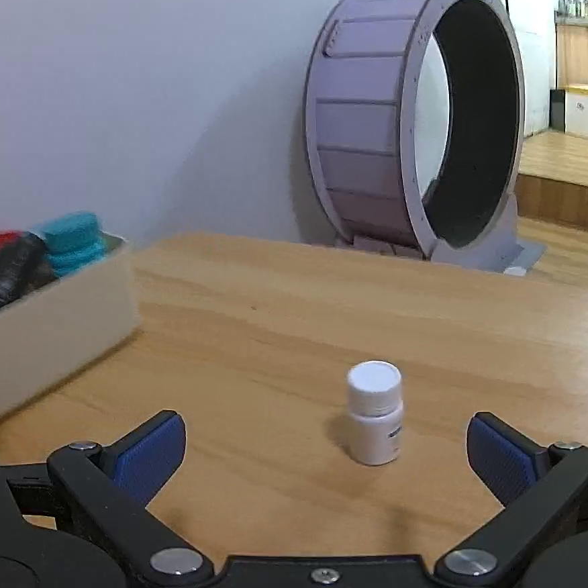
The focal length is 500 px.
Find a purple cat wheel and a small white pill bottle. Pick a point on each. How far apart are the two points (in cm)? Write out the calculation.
Purple cat wheel: pixel (369, 54), depth ≈ 104.3 cm
Small white pill bottle: pixel (376, 408), depth ≈ 22.2 cm
Gap in the image plane ≈ 61.1 cm
Depth gap = 104.3 − 22.2 = 82.1 cm
Straight-line distance = √(gap in the image plane² + depth gap²) = √(61.1² + 82.1²) = 102.3 cm
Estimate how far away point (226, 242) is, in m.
0.527
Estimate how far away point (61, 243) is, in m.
0.326
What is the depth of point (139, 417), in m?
0.282
